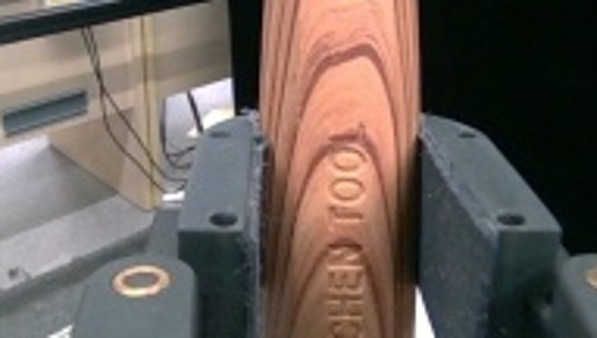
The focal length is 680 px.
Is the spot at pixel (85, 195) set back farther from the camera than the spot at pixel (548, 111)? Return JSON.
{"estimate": true}

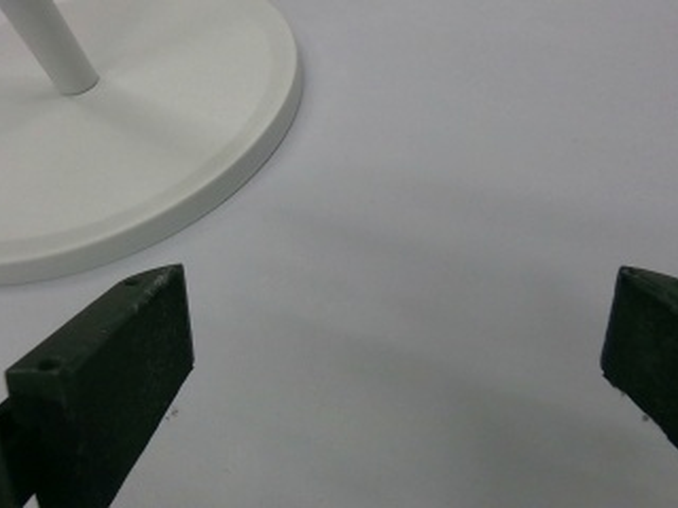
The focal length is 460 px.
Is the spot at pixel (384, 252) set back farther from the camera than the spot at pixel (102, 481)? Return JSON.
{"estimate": true}

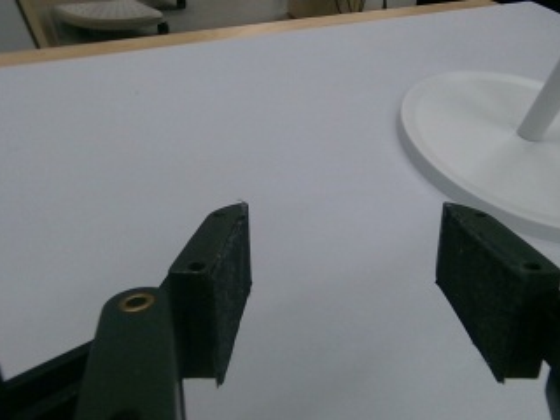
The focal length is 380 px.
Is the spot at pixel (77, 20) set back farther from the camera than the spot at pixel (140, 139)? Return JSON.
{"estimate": true}

